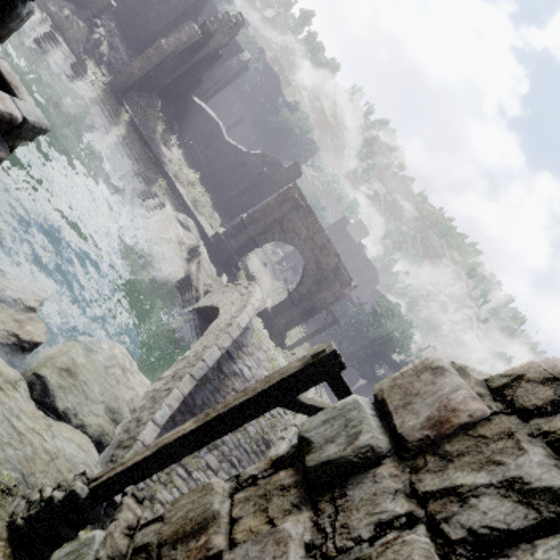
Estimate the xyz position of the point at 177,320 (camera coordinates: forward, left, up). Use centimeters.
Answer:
(2300, 476, -192)

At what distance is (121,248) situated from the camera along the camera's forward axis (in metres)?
23.0

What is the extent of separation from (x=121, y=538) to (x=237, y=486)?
100 centimetres

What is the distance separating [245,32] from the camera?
73262mm

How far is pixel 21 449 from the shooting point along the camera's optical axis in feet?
24.5

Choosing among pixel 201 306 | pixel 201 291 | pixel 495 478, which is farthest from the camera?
pixel 201 291

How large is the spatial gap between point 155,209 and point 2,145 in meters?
23.1

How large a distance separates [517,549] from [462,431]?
2.89 ft

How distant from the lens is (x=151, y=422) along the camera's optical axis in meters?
11.2

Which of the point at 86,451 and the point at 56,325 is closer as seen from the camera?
the point at 86,451

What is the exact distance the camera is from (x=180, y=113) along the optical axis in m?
41.1

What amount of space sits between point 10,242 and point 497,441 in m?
14.7

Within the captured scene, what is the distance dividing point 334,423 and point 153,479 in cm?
914

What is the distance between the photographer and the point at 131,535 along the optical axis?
368 centimetres

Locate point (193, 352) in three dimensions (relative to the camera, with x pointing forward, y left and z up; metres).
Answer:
(15.20, 2.67, -2.24)

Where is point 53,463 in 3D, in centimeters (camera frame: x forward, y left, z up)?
(790, 384, -310)

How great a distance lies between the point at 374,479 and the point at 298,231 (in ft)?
97.1

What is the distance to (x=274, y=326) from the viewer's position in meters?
32.6

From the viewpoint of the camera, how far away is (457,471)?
8.59ft

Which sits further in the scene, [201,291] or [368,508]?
[201,291]

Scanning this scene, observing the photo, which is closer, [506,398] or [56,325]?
[506,398]

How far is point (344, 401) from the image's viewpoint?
3702 mm

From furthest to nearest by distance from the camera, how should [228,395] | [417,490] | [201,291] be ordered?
1. [201,291]
2. [228,395]
3. [417,490]
